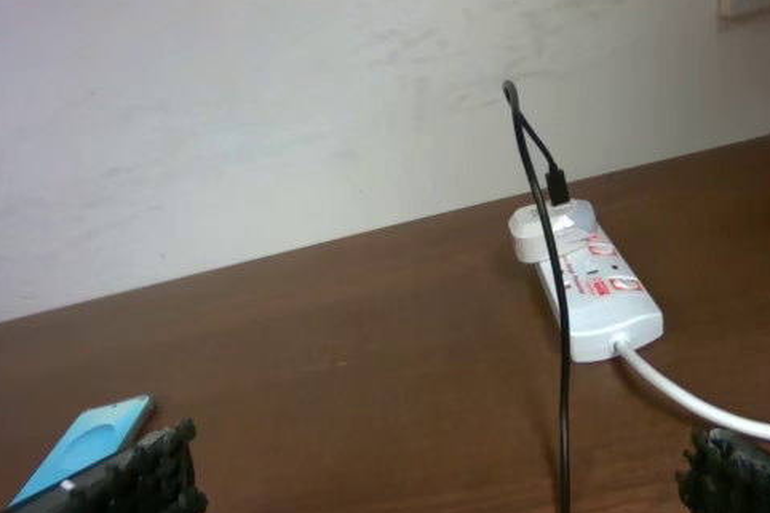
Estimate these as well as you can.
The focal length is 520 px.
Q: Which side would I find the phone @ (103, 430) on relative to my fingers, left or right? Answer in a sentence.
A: For alignment with the phone @ (103, 430), the direction of travel is left.
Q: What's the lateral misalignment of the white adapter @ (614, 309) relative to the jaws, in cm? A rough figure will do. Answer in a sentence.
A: Lining my fingers up with the white adapter @ (614, 309) takes a sideways move of 11 centimetres right.
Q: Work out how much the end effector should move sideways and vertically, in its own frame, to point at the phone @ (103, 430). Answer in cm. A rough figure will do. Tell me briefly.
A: Go 27 centimetres left and 21 centimetres down.
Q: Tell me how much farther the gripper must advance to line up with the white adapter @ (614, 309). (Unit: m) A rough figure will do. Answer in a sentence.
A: Measured along the approach axis, the fingertips are short of the white adapter @ (614, 309) by 0.23 metres.
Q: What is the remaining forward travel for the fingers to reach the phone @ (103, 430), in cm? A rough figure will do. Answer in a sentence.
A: Only counting the approach direction, the phone @ (103, 430) is forward of the fingertip plane by 24 centimetres.
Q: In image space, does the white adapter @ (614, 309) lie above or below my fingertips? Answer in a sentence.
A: In the picture, the white adapter @ (614, 309) is above the fingertips.
